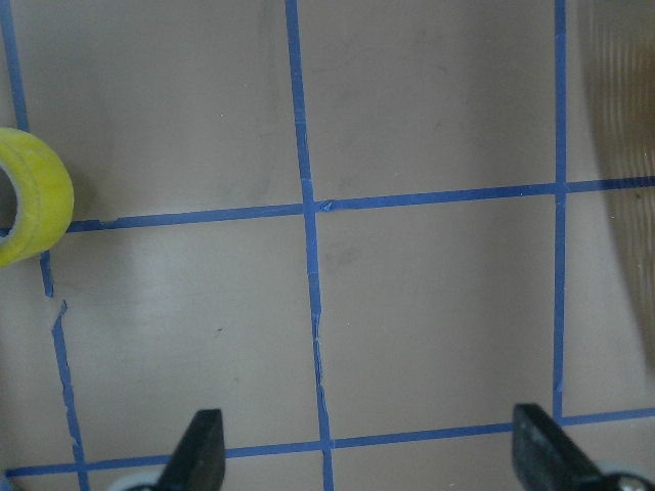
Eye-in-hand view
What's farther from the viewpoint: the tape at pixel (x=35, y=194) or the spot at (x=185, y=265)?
The spot at (x=185, y=265)
